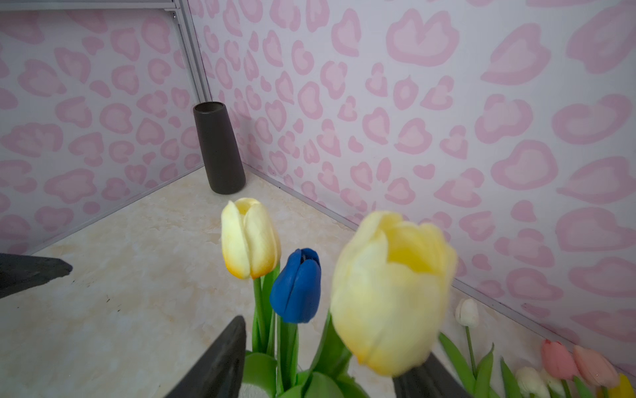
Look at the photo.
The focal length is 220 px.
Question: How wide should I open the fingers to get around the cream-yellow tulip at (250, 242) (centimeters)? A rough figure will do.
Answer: Around 3cm.

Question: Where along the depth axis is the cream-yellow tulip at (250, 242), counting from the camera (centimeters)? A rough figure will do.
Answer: Around 12cm.

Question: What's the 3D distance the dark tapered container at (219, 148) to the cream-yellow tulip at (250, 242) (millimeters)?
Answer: Around 488mm.

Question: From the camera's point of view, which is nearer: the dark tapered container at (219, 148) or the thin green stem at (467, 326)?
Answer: The thin green stem.

